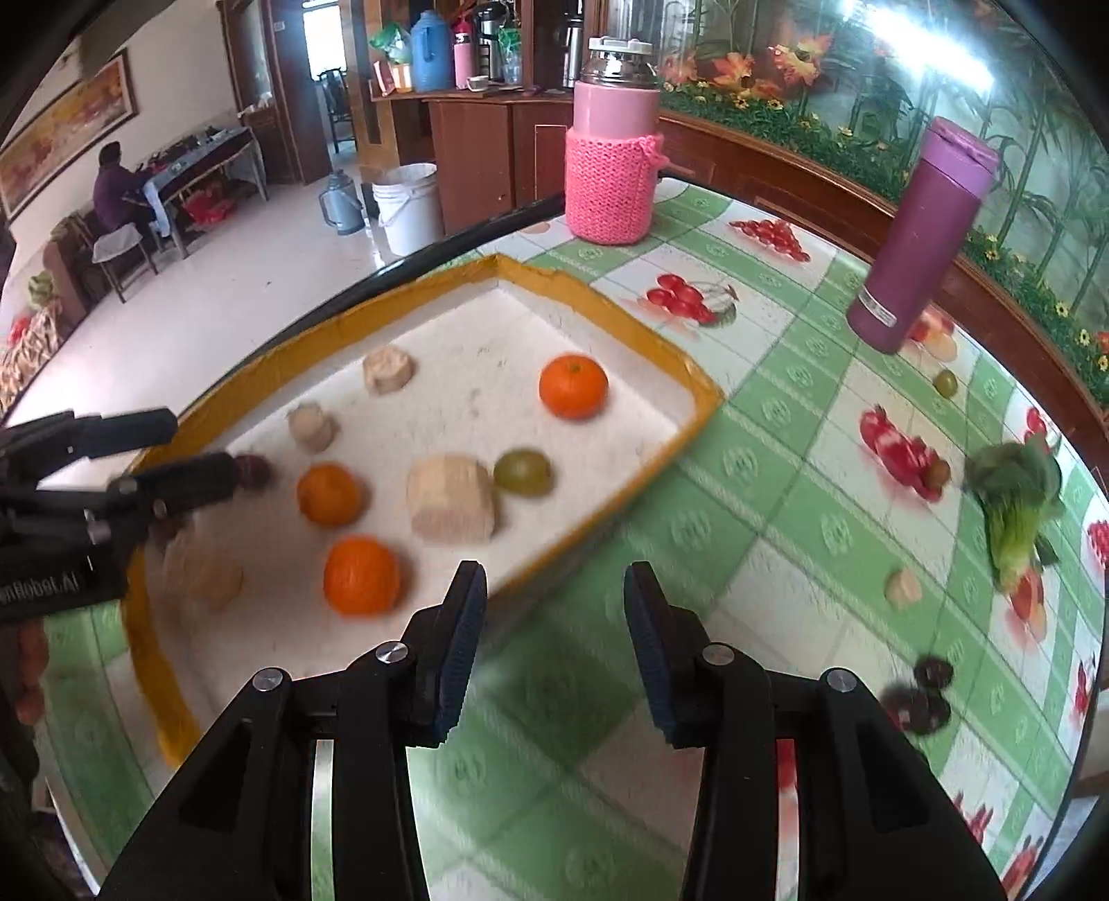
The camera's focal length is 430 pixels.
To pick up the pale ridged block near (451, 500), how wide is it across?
Just about 3.8 cm.

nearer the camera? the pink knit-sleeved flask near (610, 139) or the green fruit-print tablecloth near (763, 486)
It's the green fruit-print tablecloth.

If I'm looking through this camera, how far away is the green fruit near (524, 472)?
18.8 cm or so.

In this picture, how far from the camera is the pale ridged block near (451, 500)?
Roughly 16.4 cm.

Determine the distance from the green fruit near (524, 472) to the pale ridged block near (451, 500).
About 3.8 cm apart.

